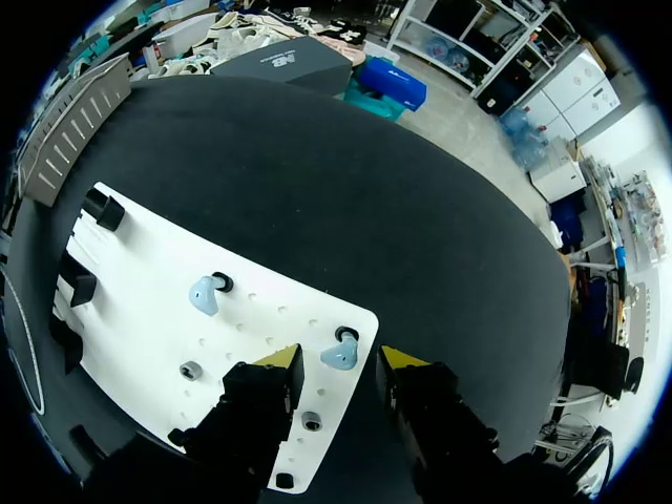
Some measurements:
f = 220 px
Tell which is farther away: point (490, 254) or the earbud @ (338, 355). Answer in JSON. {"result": "point (490, 254)"}
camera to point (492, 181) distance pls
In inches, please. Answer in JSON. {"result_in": 54.3}
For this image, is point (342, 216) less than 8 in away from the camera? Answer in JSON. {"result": true}
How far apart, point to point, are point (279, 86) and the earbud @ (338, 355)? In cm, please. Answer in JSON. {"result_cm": 25.8}
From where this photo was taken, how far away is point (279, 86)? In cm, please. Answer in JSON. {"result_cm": 17.8}
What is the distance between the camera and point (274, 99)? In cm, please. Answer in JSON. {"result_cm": 17.2}
